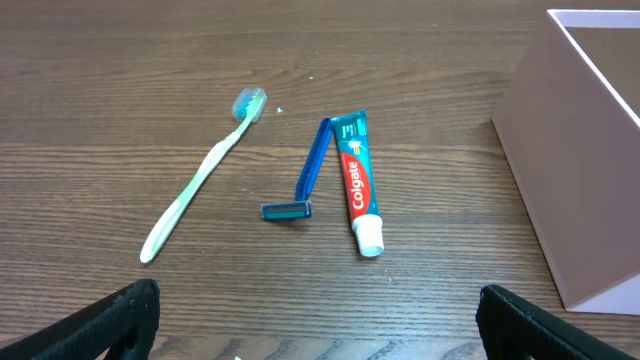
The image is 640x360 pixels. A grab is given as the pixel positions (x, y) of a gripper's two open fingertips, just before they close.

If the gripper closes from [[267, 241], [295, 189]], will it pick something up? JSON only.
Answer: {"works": false, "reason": "slips"}

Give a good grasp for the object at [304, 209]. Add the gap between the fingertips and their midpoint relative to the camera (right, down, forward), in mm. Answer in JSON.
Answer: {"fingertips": [[285, 234], [288, 195]], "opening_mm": 35, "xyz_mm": [-26, 25, 246]}

